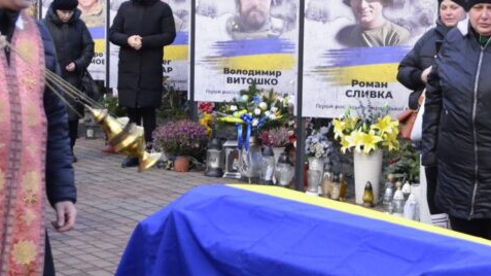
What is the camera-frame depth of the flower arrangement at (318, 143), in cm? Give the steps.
Edges: (322, 126), (322, 159)
Real span across the view ≈ 32.3 cm
Apparent span = 159 − 126 = 33 px
Focal length ≈ 1120 px
Depth = focal length × real span / apparent span = 1120 × 32.3 / 33 = 1096.2 cm
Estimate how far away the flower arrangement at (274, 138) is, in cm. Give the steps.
Edges: (260, 136), (293, 136)
Real span across the view ≈ 33.5 cm
Apparent span = 293 − 260 = 33 px
Depth = focal length × real span / apparent span = 1120 × 33.5 / 33 = 1137.0 cm
